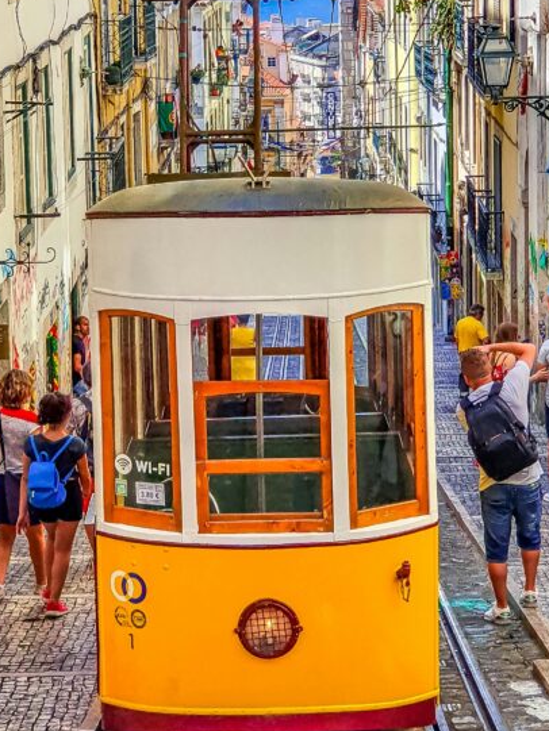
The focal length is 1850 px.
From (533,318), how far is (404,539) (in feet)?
57.3

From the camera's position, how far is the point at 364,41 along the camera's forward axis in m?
66.0

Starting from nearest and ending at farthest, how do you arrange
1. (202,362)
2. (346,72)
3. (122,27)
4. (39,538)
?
(202,362) → (39,538) → (122,27) → (346,72)

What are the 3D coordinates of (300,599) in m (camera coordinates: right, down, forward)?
(0.12, 1.02, 8.14)

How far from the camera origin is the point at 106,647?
8.44 m

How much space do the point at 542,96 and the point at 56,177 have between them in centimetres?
601

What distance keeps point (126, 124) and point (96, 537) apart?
24.5m

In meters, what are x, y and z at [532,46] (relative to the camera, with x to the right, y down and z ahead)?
(3.39, -4.20, 24.09)

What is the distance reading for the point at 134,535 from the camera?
827 centimetres

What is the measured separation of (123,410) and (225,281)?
2.47 feet

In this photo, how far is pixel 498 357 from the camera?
1018 cm

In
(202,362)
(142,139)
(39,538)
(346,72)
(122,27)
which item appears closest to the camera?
(202,362)

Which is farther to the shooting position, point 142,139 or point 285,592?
point 142,139

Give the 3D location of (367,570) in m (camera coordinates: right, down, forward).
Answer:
(0.41, 0.90, 8.17)

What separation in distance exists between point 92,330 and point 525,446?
2742mm

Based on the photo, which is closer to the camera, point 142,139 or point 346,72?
point 142,139

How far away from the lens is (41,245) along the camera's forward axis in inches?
827

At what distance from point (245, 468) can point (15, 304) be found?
437 inches

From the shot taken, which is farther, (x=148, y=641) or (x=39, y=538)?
(x=39, y=538)

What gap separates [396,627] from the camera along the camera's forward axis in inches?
327

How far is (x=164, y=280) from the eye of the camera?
8168 mm

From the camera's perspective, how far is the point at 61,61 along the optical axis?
23.4 meters

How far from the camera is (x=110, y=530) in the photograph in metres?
8.37
